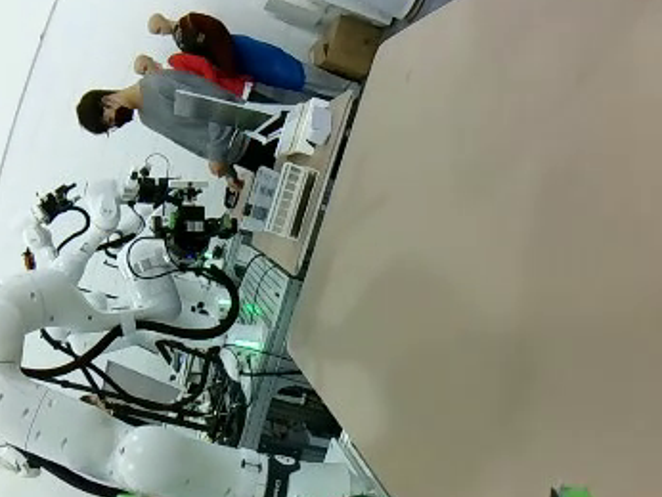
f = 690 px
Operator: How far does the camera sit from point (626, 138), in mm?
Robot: Approximately 472 millimeters.
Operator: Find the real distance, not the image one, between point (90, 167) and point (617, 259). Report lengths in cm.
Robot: Just about 439.4 centimeters.
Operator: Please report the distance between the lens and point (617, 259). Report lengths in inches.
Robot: 17.5 inches.
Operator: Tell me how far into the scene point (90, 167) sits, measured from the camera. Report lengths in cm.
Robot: Somewhere near 441.9 centimeters.
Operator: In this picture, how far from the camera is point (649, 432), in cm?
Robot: That's 36.4 centimeters.
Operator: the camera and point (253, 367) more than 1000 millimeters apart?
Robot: yes
